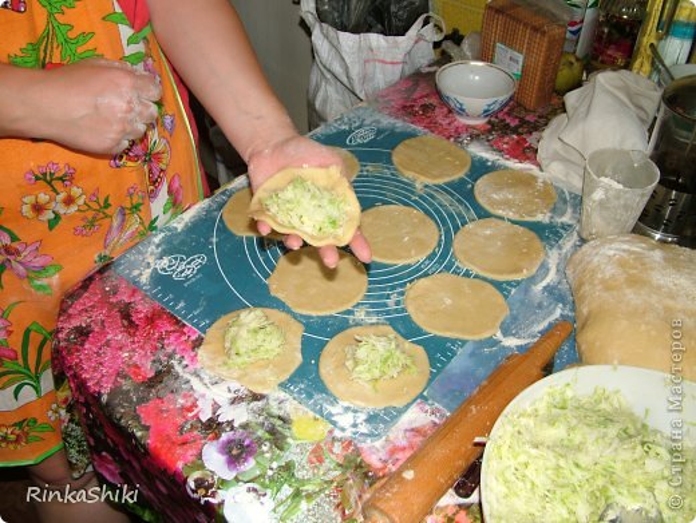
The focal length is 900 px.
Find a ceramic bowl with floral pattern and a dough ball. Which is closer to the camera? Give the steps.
Ceramic bowl with floral pattern: pixel (474, 88), depth ≈ 123.3 cm
Dough ball: pixel (636, 304), depth ≈ 87.8 cm
Depths: 87.8 < 123.3
Answer: dough ball
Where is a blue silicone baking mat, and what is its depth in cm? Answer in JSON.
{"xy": [246, 264], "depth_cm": 100.4}
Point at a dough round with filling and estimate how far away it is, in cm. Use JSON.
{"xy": [321, 182], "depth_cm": 98.2}
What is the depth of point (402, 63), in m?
1.323
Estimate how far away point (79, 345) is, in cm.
90.0
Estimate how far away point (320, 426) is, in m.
0.846
